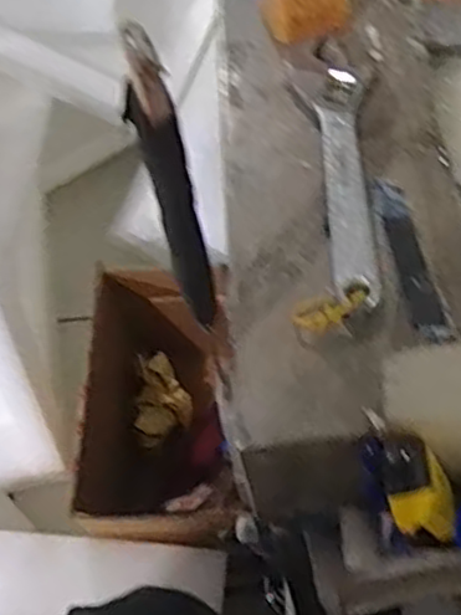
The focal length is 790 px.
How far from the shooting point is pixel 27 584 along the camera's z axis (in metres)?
0.774

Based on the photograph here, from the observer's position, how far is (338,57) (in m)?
0.473

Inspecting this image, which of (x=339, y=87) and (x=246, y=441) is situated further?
(x=339, y=87)

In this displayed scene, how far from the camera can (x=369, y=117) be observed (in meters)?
0.456

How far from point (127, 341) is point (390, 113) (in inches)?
23.63

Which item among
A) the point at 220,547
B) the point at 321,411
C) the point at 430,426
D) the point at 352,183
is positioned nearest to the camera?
the point at 430,426

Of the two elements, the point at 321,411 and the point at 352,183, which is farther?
the point at 352,183

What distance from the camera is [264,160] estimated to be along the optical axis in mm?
453

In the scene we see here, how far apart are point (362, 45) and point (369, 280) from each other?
0.177 meters

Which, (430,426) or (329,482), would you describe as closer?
(430,426)

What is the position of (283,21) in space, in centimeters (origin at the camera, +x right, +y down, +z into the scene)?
(3.3, -17.6, 48.8)

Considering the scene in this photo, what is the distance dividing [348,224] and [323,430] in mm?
113

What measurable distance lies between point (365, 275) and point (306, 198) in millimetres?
65

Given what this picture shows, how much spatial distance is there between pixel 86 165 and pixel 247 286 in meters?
0.938

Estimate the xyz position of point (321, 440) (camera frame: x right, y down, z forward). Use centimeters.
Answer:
(4.3, 6.2, 37.0)

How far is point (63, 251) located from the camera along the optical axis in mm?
1395

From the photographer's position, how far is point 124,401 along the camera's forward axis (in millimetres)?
1033

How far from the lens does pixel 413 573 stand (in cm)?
46.3

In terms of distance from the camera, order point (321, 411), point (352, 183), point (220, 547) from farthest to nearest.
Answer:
point (220, 547)
point (352, 183)
point (321, 411)

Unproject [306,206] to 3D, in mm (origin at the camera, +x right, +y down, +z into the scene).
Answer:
(42, -55, 432)

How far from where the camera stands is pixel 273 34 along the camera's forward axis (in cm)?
49.5

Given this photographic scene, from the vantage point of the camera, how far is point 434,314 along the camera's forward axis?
0.390 metres

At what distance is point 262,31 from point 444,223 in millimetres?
180
